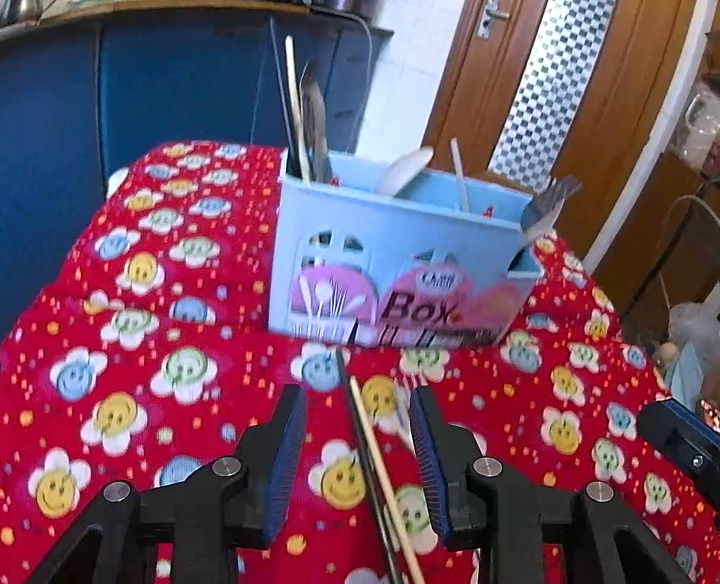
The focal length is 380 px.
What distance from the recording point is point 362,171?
0.789 feet

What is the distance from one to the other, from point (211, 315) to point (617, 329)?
0.434 metres

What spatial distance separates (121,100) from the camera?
51.7 cm

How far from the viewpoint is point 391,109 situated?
1.498 m

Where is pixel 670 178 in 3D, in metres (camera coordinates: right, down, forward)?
(1.048, -0.390, 0.907)

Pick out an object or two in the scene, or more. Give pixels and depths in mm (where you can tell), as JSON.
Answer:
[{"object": "pale wooden chopstick", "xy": [396, 514], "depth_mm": 168}, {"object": "blue kitchen counter", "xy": [66, 83]}, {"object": "red flowered cloth", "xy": [157, 368], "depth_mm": 202}, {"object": "wooden door", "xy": [565, 46], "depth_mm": 1053}, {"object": "dark thin utensil", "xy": [370, 466], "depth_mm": 188}, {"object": "light blue utensil box", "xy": [395, 259], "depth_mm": 217}]

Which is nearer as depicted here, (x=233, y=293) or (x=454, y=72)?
(x=233, y=293)

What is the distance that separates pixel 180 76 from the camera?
24.21 inches

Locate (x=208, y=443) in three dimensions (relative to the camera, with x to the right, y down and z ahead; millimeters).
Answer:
(-81, 80, 178)

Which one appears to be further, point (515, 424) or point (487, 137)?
point (487, 137)

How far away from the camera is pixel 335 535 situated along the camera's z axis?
157 millimetres

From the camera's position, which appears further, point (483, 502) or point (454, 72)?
point (454, 72)

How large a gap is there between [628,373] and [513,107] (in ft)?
4.381

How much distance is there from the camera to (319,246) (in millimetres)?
210

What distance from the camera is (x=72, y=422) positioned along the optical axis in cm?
15.8

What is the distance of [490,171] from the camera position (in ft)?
4.815

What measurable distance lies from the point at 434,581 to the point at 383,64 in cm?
167.4

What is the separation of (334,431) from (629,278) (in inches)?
51.99
